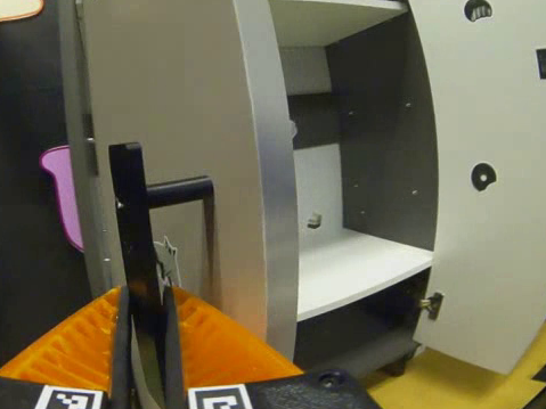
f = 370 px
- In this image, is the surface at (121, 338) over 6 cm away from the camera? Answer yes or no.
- yes
